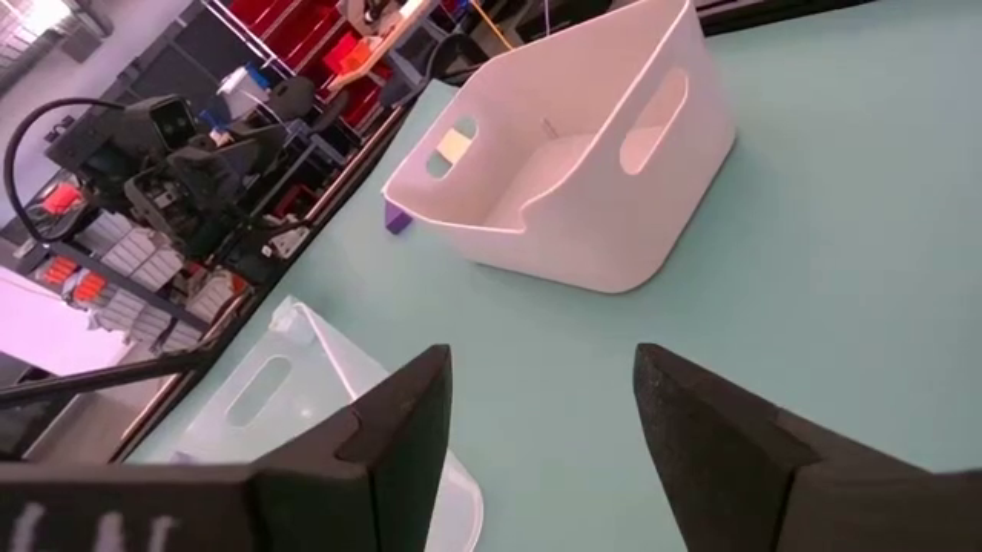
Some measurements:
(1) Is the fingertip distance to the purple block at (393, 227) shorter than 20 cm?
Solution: no
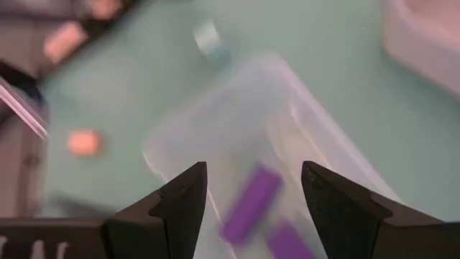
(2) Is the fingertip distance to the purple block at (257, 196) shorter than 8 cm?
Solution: no
